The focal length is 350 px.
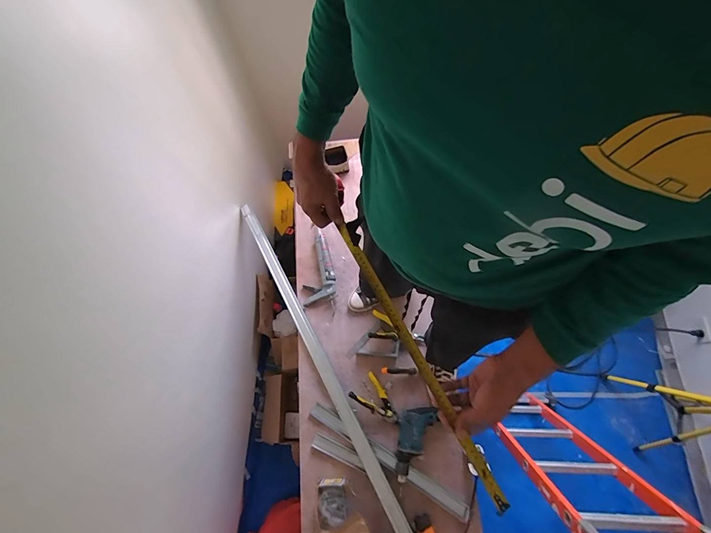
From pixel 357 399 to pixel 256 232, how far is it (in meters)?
0.845

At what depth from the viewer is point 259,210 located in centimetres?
198.3

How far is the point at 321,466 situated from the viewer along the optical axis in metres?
1.208

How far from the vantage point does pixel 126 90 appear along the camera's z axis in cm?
105.8

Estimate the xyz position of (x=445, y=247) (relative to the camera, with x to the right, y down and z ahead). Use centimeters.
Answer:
(9.2, -2.0, 35.2)

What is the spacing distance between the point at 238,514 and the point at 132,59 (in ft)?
6.441

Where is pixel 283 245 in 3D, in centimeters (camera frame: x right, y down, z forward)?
(-43.0, -12.8, 205.7)

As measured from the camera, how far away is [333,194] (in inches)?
23.70

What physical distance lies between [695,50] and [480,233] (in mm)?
170

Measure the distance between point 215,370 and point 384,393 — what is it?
3.150 feet

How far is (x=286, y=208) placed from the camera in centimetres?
220.2

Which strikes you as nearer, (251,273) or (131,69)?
(131,69)

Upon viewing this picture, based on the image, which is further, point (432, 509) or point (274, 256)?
point (274, 256)

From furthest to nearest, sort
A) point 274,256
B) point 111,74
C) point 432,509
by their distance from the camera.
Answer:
1. point 274,256
2. point 432,509
3. point 111,74

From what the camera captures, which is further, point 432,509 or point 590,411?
point 590,411

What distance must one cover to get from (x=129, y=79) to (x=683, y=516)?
201.7 centimetres

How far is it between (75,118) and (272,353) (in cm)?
141.3

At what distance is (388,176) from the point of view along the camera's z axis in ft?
1.186

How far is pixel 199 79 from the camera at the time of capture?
132.3 cm

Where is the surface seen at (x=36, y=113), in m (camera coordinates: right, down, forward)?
(-0.764, -0.367, 0.829)

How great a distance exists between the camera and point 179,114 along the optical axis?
1.296 meters

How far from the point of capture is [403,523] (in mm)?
1116

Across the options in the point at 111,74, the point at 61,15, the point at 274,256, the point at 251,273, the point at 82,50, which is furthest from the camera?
the point at 251,273
